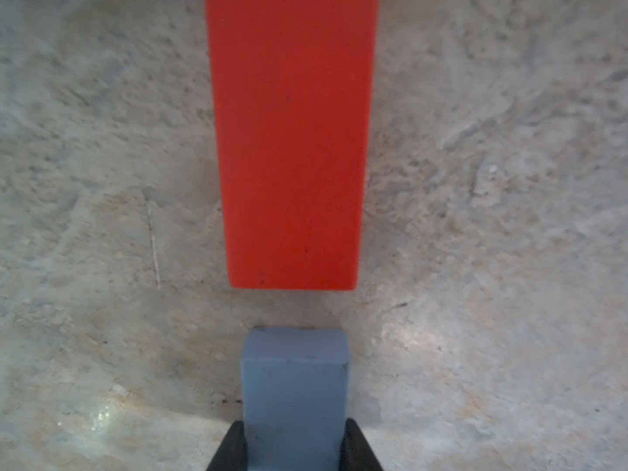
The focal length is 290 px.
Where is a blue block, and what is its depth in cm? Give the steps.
Position in the image: (294, 365)
Edge pixels: (244, 420), (344, 420)
Size in pixels = 344 - 244 = 100 px
Real size ≈ 2.7 cm
Depth = focal length * real size / size in pixels = 290 * 2.7 / 100 = 7.8 cm
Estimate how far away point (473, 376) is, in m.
0.087
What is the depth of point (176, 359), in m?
0.090
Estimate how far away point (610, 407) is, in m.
0.088
